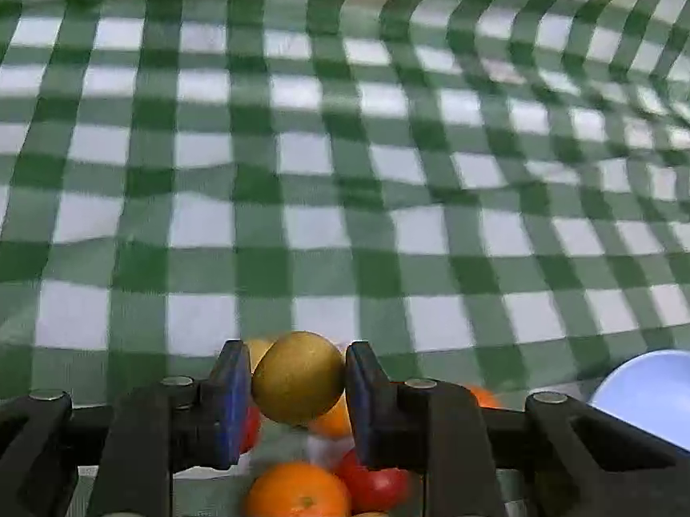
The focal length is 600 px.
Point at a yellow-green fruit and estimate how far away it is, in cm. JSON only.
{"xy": [299, 386], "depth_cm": 13.9}
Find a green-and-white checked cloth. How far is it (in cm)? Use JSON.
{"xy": [317, 125], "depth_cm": 37.9}
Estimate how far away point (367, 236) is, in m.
0.326
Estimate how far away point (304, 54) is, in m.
0.427
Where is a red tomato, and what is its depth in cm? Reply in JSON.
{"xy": [375, 482], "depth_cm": 22.1}
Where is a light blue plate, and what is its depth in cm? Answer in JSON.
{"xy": [665, 406], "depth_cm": 28.4}
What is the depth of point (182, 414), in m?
0.100
